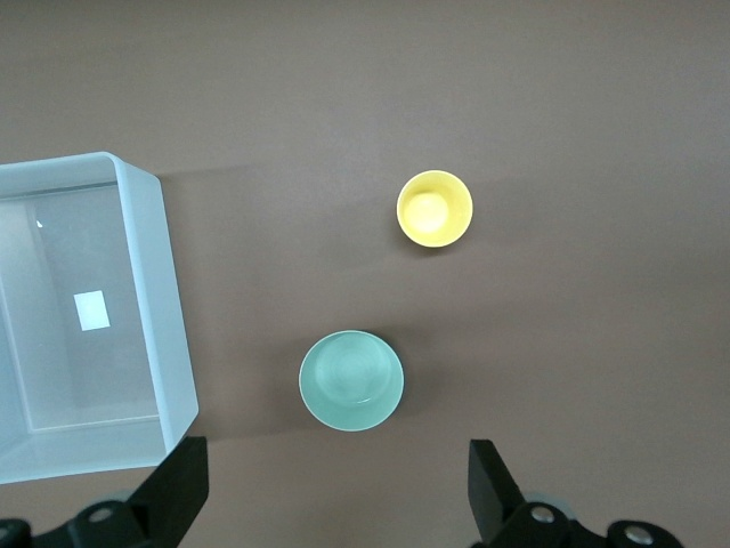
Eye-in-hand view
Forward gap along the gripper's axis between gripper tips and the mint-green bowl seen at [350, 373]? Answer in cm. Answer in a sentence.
The remaining forward travel before the fingers are even with the mint-green bowl seen at [350, 373] is 38.3 cm.
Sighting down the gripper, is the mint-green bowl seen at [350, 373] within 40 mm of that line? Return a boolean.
False
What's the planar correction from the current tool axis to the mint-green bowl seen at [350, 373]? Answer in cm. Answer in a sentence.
To center the mint-green bowl seen at [350, 373] on the tool axis, the gripper moves 1.3 cm to the left and 9.0 cm down.
